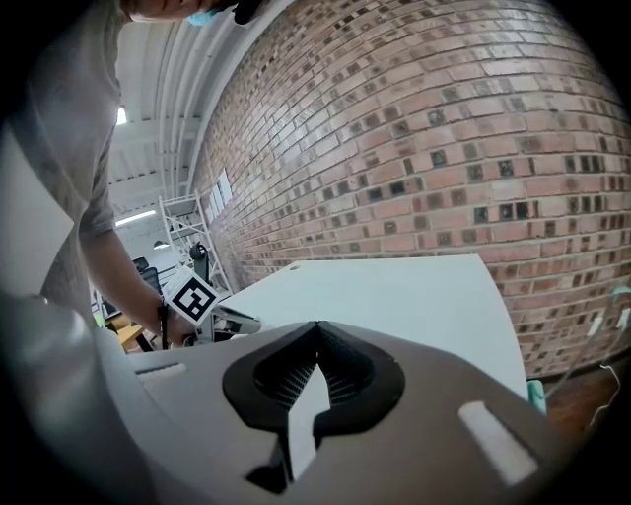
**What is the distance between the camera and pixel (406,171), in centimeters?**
About 38.1 cm.

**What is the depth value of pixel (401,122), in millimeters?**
Maybe 331 mm.

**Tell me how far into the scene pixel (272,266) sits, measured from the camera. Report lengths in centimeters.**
107.1 cm.

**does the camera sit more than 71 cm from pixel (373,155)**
No

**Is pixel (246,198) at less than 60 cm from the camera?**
No

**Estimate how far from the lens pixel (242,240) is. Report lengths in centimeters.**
Approximately 128.5 cm.

